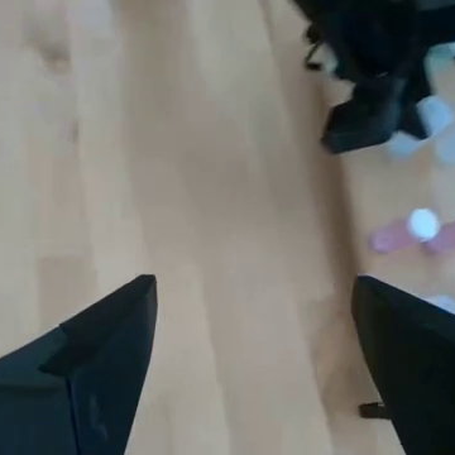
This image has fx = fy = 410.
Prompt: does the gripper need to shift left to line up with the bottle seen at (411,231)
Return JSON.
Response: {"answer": false}

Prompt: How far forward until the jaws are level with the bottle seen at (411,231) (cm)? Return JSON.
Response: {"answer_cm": 22.6}

